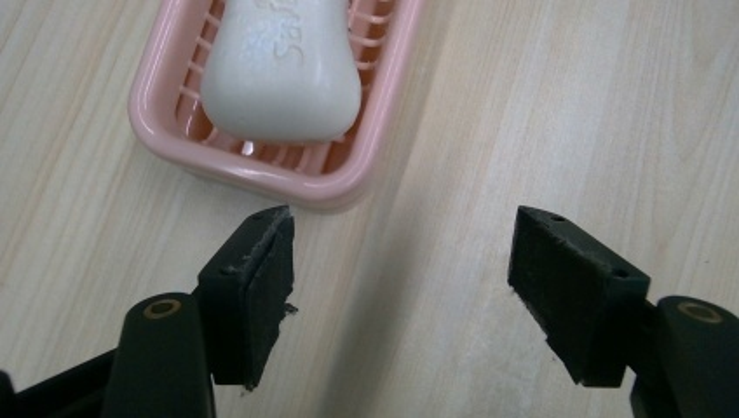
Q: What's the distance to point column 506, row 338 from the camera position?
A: Approximately 15.1 cm.
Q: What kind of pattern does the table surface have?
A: It has a pale wood-grain pattern with fine streaks.
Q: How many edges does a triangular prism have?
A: A triangular prism has nine edges.
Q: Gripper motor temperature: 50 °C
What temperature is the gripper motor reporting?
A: 50 °C
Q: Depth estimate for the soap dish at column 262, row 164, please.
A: Approximately 12.3 cm.
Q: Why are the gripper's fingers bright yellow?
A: The gripper's fingers aren't yellow; they are black.
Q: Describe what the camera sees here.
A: A bar of soap rests in a pink plastic dish with a slatted bottom, near the top of the view. The dish sits on a light wooden-looking surface. Two dark gripper fingers reach in from the lower corners, with nothing held between them.
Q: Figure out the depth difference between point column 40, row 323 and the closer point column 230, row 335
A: Approximately 7.8 cm.
